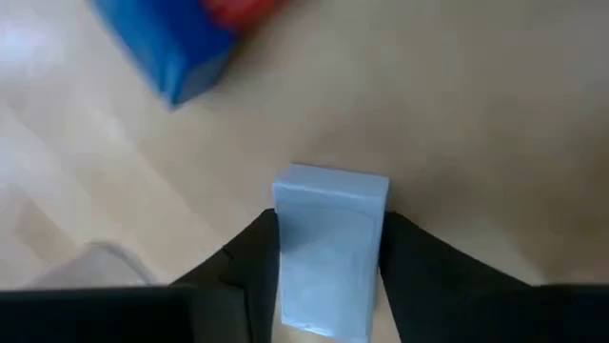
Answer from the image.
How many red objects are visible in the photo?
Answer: One, partly in view.
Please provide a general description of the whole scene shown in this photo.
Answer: A pale blue block lies between the black fingers of a gripper, above a light brown surface that resembles wood. A darker blue block-like object and a blurry red object are partly visible towards the upper left. A whitish-grey object is partly in view at the lower left.
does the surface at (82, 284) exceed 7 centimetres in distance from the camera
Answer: Yes
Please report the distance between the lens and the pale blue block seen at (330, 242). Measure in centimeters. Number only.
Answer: 9.0
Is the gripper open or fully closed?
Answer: Partly open, with its fingers apart.
